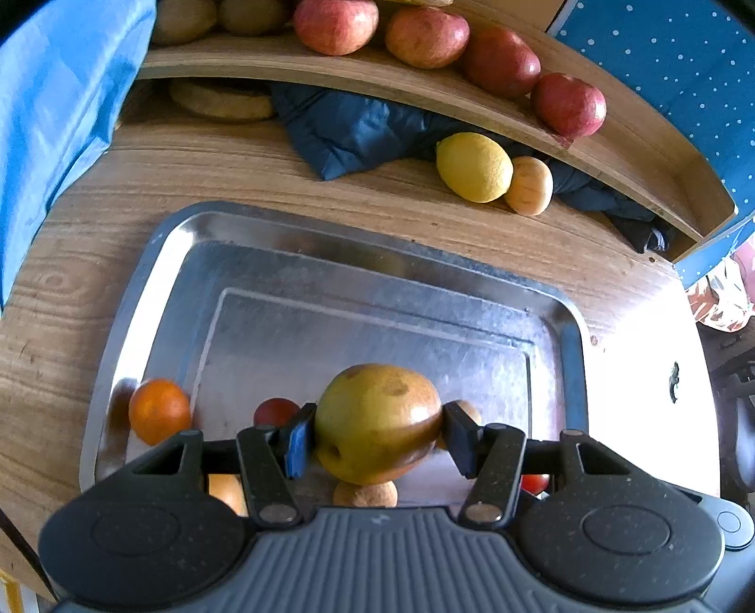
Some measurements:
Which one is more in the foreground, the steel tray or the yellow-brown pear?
The yellow-brown pear, by the look of it.
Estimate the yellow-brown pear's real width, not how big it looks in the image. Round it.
Maybe 2 inches.
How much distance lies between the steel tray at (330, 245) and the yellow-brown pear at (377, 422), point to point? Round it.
Roughly 5 inches in a straight line.
